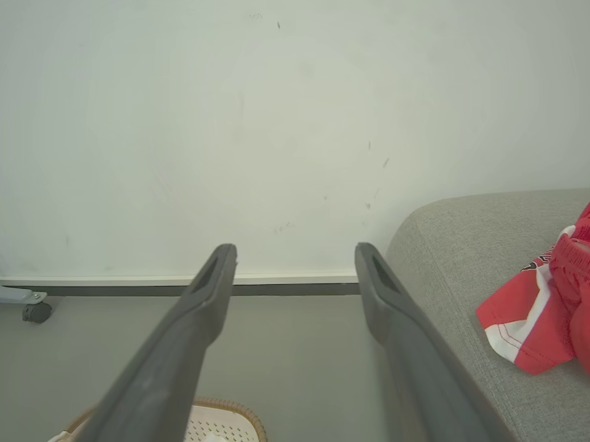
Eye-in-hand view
(1) What distance separates the spot at [286, 269] from the camera? Give it in cm. Roughly is fine. Leave out the unit.
Solution: 73
(2) Please compute the straight-line distance between the spot at [198, 162] and the spot at [90, 213]. Give it in cm. Roughly is fine. Leave out the unit.
Solution: 32
(3) What's the camera depth reading for the spot at [323, 322]? Give it in cm. Roughly is fine. Leave out the unit.
Solution: 69
